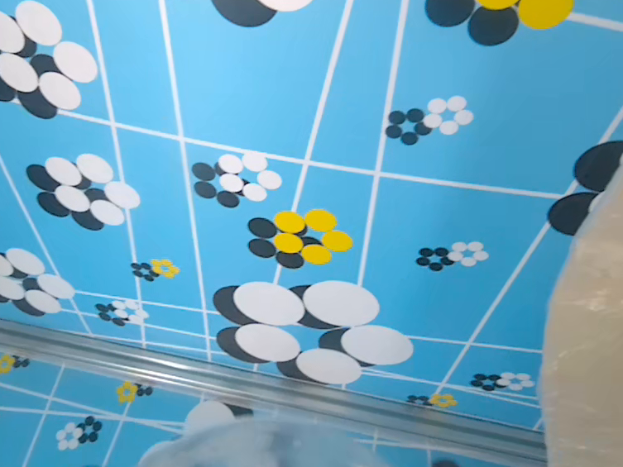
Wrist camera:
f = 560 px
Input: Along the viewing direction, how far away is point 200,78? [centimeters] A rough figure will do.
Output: 46cm
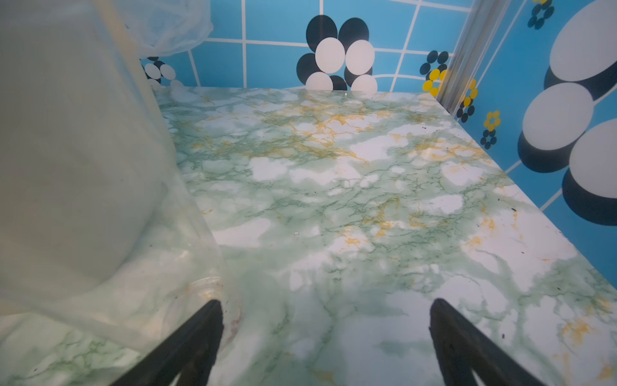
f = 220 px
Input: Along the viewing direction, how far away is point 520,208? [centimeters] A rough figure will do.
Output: 25cm
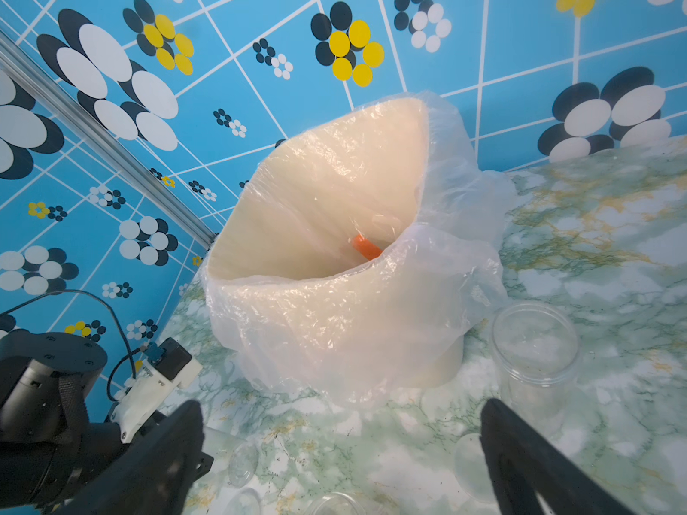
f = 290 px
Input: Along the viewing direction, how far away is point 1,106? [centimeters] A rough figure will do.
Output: 53cm
